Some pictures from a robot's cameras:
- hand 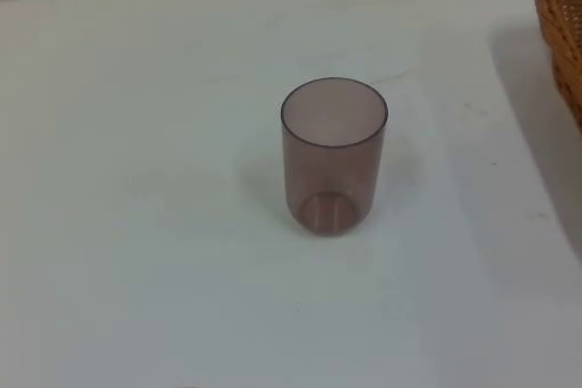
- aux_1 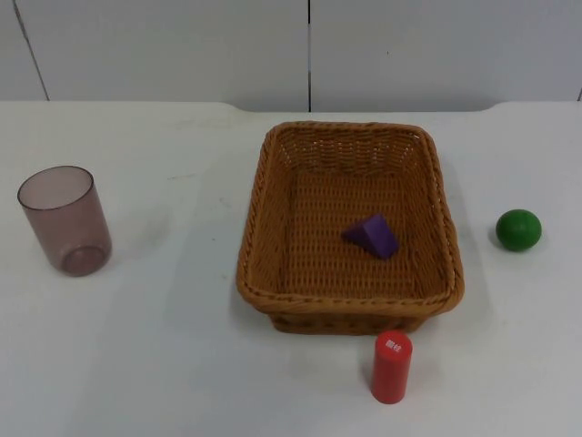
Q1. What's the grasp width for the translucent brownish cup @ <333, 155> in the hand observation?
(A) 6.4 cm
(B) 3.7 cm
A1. A

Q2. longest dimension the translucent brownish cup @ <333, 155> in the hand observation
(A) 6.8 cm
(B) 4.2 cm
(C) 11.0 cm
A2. C

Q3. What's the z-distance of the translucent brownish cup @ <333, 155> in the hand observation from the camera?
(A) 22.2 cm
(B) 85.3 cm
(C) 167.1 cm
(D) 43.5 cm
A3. D

